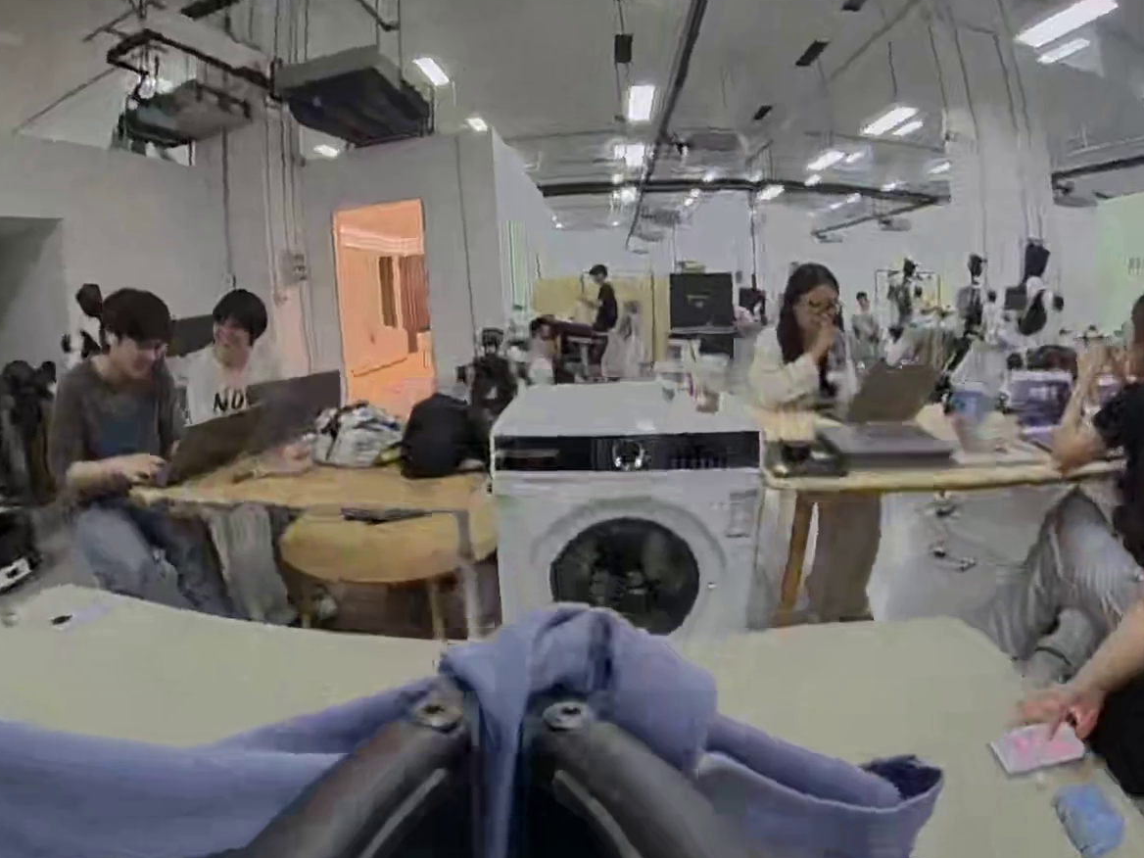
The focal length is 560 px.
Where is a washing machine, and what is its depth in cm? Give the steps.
Pixel: (629, 511)
Opposite edges: (495, 510), (761, 510)
Apparent size = 761 − 495 = 266 px
True size ≈ 59.3 cm
Distance from the camera = focal length × true size / apparent size = 560 × 59.3 / 266 = 124.8 cm
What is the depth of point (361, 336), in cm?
635.5
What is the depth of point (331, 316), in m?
6.218
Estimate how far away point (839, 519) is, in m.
1.566
